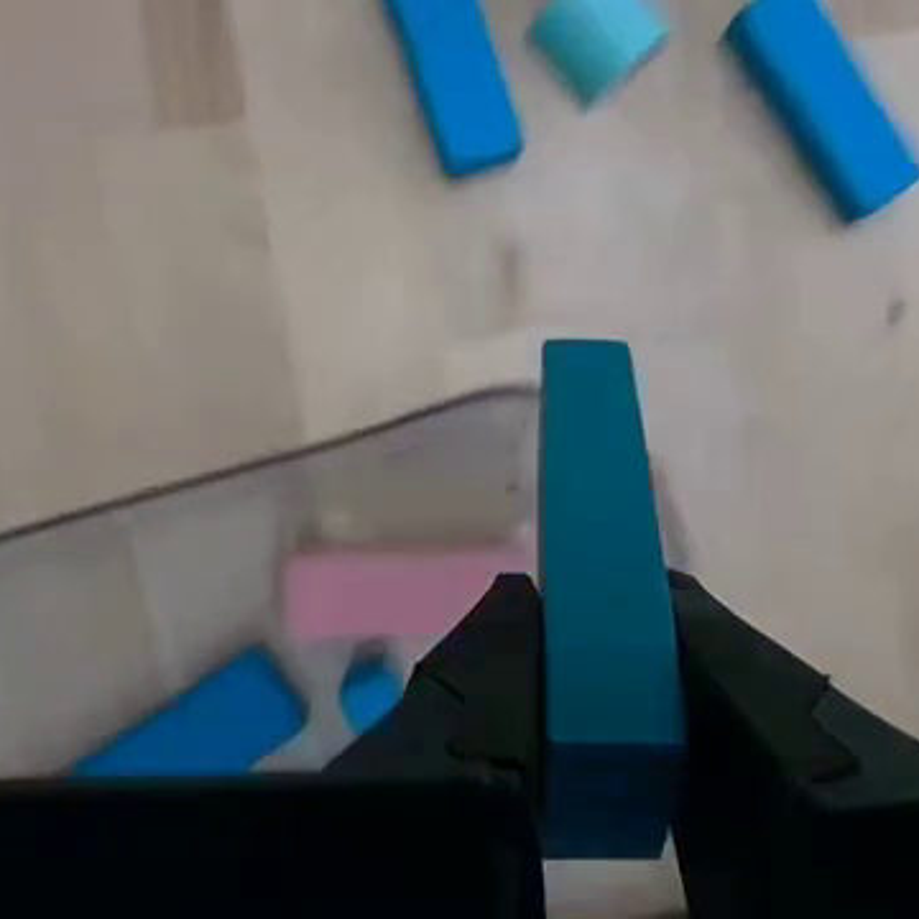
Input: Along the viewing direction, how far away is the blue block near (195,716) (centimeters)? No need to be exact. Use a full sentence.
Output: Seen from the camera, the blue block near (195,716) lies at a depth of 25 centimeters.
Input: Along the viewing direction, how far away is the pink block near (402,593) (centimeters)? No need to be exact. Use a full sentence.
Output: Looking through the camera, the pink block near (402,593) is about 25 centimeters away.
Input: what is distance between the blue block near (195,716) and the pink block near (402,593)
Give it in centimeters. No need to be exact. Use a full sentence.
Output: The distance separating the blue block near (195,716) and the pink block near (402,593) is roughly 7 centimeters.
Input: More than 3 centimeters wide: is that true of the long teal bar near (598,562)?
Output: No
